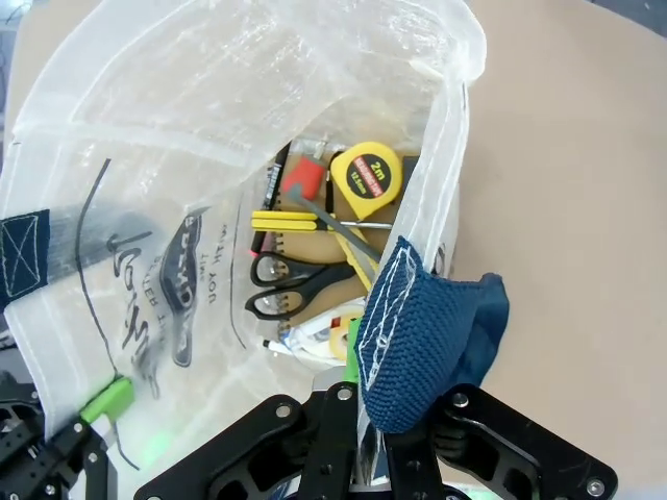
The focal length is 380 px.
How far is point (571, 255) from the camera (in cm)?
34.4
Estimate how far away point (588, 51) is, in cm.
27.6
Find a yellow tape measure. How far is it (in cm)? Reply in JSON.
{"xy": [367, 172], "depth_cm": 34.4}
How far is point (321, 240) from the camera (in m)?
0.38
